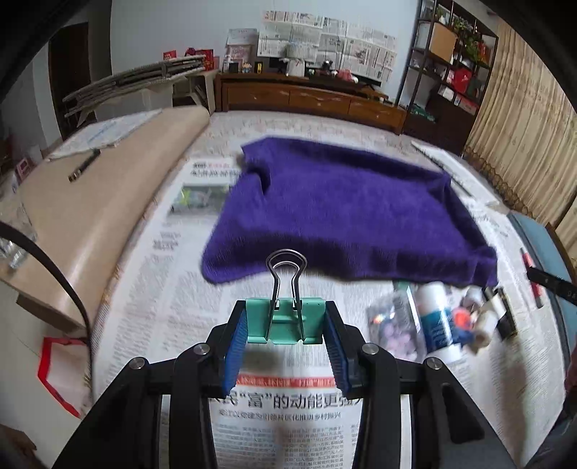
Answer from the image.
**Question:** Of the two, pixel (x=438, y=154) and the newspaper-covered worktop located at (x=144, y=306), which is closest to the camera?
**Answer:** Closer: the newspaper-covered worktop located at (x=144, y=306)

**Question:** pixel (x=376, y=258) further from lens than pixel (x=184, y=147)
Answer yes or no.
**Answer:** no

**Question:** Between pixel (x=463, y=288) and pixel (x=240, y=72), which is further from where the shot was taken?
**Answer:** The farther one is pixel (x=240, y=72).

**Question:** In terms of distance to the camera, which is greater: pixel (x=172, y=322) or pixel (x=353, y=136)?
**Answer:** My answer is pixel (x=353, y=136).

**Question:** Estimate, in the real 3D scene, the distance from pixel (x=463, y=288) to the newspaper-covered worktop located at (x=144, y=306).
**Answer:** Estimated: 34.4 cm.

**Question:** what is distance between pixel (x=353, y=136) and pixel (x=376, y=258)
**Answer:** Estimated: 38.9 cm.

**Question:** What's the 3D distance pixel (x=184, y=147) to pixel (x=240, y=72)?
**Answer:** About 178.6 cm, straight-line.

